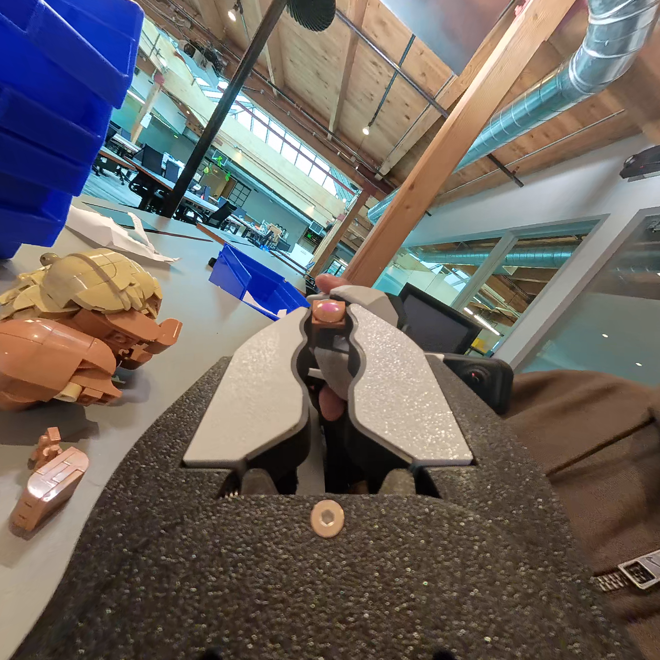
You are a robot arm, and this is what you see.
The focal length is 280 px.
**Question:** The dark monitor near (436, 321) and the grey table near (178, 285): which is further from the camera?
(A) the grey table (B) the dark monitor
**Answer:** (B)

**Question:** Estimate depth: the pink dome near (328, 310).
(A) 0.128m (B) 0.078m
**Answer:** (A)

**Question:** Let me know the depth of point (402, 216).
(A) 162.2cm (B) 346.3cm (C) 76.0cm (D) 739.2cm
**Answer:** (A)

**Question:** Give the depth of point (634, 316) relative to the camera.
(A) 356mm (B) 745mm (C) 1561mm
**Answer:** (C)

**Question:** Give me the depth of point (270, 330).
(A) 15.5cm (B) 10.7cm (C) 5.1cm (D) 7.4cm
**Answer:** (B)

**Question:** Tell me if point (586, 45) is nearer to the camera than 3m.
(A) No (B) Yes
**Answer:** (B)

